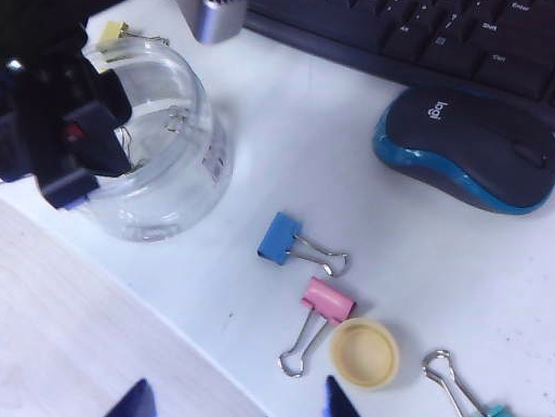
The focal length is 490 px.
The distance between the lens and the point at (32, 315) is 14.1 inches.
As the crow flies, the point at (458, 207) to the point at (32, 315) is 11.7 inches.
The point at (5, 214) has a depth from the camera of 15.7 inches.
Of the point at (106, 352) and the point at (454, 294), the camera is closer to the point at (454, 294).
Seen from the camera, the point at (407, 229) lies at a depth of 10.6 inches.
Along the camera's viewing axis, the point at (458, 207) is 10.6 inches out.
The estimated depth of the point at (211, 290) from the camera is 10.9 inches.
